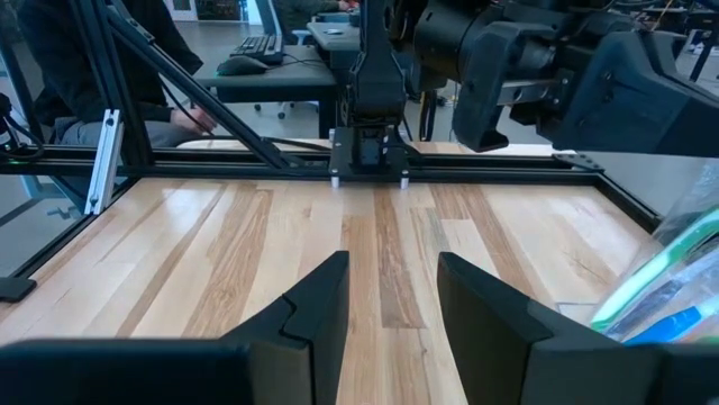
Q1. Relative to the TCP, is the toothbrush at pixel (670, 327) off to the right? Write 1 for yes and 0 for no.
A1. 1

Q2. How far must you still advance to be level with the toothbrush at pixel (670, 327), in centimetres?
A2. 7.6

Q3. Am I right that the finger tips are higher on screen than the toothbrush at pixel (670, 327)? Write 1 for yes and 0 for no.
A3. 1

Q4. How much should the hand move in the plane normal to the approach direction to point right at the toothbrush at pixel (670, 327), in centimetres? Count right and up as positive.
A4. [17.1, -8.6]

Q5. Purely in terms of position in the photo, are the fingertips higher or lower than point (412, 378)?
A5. higher

